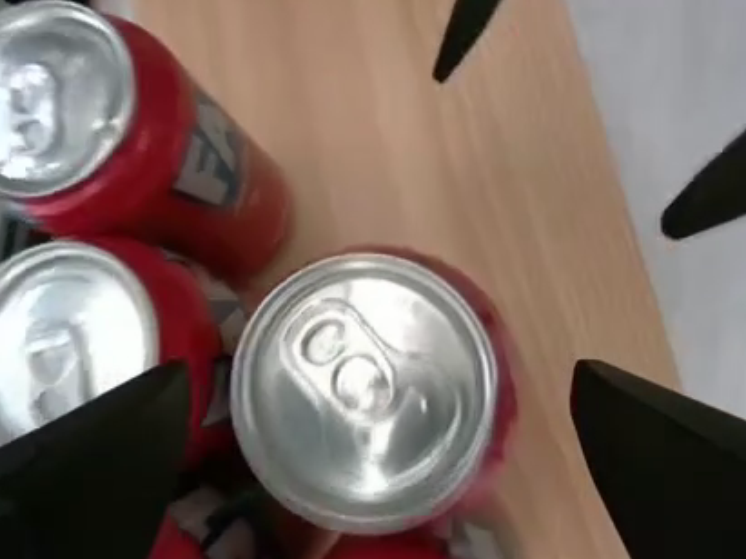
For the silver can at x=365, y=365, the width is 5cm.
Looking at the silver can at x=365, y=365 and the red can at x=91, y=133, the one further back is the red can.
